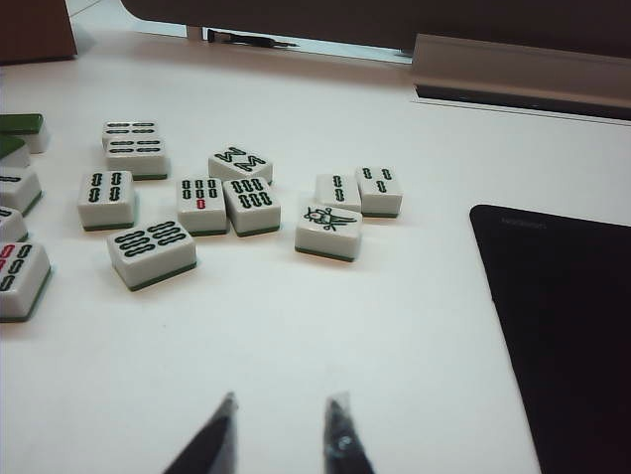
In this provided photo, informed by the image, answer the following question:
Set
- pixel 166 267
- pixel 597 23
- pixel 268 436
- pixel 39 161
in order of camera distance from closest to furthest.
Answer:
pixel 268 436
pixel 166 267
pixel 39 161
pixel 597 23

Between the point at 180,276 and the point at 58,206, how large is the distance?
0.398 ft

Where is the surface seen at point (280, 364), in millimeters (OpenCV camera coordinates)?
(-19, 69, 246)

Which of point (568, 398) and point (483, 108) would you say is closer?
point (568, 398)

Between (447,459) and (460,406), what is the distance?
0.101 feet

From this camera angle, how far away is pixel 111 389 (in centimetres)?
22.6

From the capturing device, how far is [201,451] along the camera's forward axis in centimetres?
8.3

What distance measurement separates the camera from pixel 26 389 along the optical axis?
222 millimetres

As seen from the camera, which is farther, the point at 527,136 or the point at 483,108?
the point at 483,108

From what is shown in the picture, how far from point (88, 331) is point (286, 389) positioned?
114 millimetres

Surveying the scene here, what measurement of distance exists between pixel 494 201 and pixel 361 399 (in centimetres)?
24.7

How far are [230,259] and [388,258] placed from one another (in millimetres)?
112

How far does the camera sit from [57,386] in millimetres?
225

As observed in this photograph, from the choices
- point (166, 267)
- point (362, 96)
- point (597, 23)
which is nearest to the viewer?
point (166, 267)

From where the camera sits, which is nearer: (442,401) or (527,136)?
(442,401)

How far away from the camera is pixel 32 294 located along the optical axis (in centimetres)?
25.6

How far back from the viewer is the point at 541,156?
19.07 inches

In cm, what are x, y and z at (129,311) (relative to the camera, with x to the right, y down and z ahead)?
(-10.8, 4.3, 26.5)

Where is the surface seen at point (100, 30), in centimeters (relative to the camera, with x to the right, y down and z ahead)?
(-31.9, -30.7, 68.0)

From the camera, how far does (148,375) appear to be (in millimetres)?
234

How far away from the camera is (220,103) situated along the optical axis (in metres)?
0.515

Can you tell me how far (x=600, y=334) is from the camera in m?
0.281

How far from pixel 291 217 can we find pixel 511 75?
482mm
